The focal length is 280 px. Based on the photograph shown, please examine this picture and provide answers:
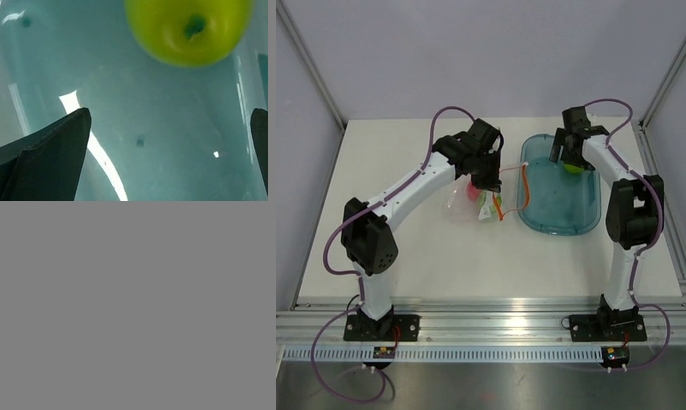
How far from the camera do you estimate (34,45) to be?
0.230 metres

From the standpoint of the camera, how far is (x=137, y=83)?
23.2 centimetres

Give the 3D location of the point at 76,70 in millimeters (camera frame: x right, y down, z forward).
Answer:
(-45, -24, 234)

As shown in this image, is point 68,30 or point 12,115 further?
point 12,115

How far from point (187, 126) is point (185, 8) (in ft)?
0.386

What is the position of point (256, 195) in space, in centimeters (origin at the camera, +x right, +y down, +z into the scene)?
(11.2, 8.8, 25.3)

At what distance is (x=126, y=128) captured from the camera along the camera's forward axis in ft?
0.808

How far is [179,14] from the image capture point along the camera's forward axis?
0.150m

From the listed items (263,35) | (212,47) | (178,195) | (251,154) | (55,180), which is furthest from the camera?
(178,195)

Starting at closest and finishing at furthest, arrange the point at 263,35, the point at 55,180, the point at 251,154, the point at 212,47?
the point at 55,180, the point at 212,47, the point at 263,35, the point at 251,154

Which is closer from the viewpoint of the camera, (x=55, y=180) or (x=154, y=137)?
(x=55, y=180)

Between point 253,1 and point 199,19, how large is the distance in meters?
0.080

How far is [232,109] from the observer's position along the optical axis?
0.231 metres

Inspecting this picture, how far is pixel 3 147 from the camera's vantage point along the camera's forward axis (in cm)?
10.2

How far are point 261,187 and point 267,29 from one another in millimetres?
141

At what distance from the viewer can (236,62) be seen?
0.215 metres

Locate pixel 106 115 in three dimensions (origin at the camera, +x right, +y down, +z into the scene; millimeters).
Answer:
(-23, 13, 244)

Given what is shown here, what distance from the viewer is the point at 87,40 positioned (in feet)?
0.737

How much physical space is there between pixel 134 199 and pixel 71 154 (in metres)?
0.157

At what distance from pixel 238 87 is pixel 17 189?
0.601 feet

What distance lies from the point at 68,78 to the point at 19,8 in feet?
0.208

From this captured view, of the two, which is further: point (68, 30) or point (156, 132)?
point (156, 132)

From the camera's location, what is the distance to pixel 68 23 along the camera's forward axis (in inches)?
8.74
